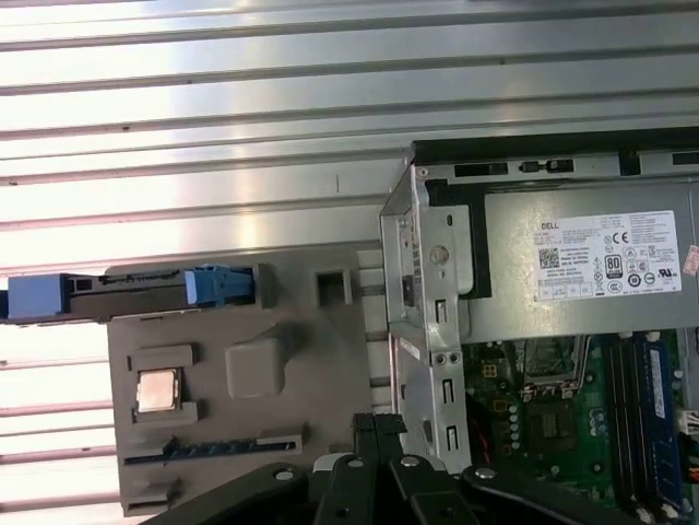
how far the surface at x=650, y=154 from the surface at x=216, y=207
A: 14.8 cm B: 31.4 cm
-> B: 31.4 cm
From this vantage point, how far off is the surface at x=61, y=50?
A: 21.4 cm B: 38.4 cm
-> B: 38.4 cm
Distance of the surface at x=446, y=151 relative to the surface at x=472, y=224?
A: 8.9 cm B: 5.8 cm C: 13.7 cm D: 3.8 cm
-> D: 3.8 cm
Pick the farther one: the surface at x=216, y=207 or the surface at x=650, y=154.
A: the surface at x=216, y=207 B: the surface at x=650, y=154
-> A: the surface at x=216, y=207
